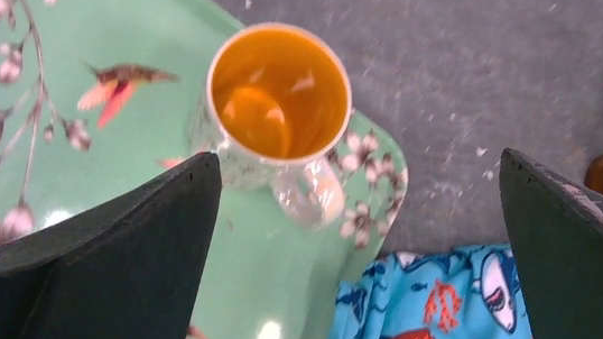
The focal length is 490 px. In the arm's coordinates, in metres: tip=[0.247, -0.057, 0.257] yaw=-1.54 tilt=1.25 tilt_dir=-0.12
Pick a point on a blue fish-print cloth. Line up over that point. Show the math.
Blue fish-print cloth: pixel (430, 314)
Spot straight below the gripper: (223, 227)
Offset right in the picture ~ 0.165 m
Offset up in the picture ~ -0.066 m
Picture right, in the arm's axes = (cos(yaw), sin(yaw)) = (cos(-1.54), sin(-1.54)) = (0.031, -1.000)
Picture up, in the arm's axes = (-sin(yaw), cos(yaw)) = (1.000, 0.031)
Move = offset right * picture right + offset up * picture up = 0.165 * (0.031, -1.000) + (-0.066) * (1.000, 0.031) = (-0.061, -0.167) m
Goal = tip + move = (0.247, -0.057) + (-0.061, -0.167) = (0.186, -0.224) m
Length of the move = sqrt((-0.061)**2 + (-0.167)**2) = 0.178 m
Lined up to begin with (within 0.02 m)? 0.178 >= 0.02, so no
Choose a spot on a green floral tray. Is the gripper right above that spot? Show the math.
Green floral tray: pixel (34, 11)
Spot straight below the gripper: (223, 227)
Offset right in the picture ~ -0.149 m
Offset up in the picture ~ 0.148 m
Picture right, in the arm's axes = (cos(yaw), sin(yaw)) = (cos(-1.54), sin(-1.54)) = (0.031, -1.000)
Picture up, in the arm's axes = (-sin(yaw), cos(yaw)) = (1.000, 0.031)
Move = offset right * picture right + offset up * picture up = -0.149 * (0.031, -1.000) + 0.148 * (1.000, 0.031) = (0.143, 0.154) m
Goal = tip + move = (0.247, -0.057) + (0.143, 0.154) = (0.390, 0.097) m
Length of the move = sqrt(0.143**2 + 0.154**2) = 0.210 m
Lined up (within 0.02 m)? 0.210 >= 0.02, so no
